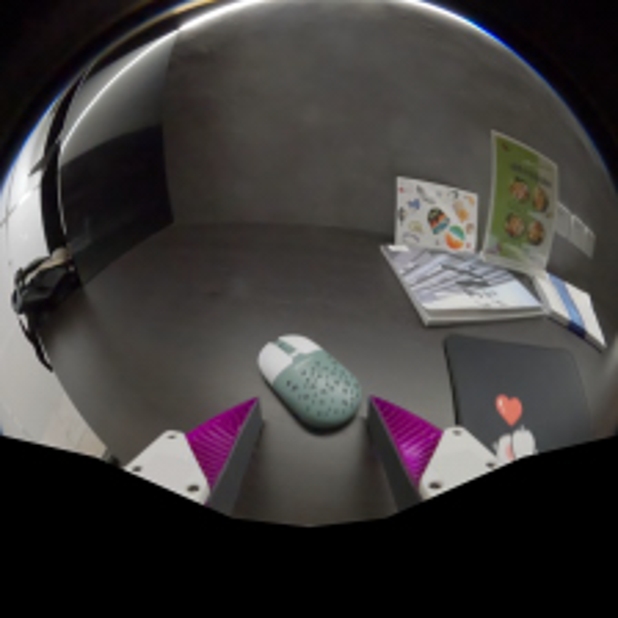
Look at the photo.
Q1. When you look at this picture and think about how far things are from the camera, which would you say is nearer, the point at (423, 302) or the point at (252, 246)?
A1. The point at (423, 302).

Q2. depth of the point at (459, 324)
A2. 283 millimeters.

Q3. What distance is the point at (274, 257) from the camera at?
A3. 438 millimeters.

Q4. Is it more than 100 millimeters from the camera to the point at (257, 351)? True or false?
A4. True.

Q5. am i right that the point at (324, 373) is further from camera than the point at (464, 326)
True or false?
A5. False.

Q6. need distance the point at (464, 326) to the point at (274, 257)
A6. 340 millimeters.

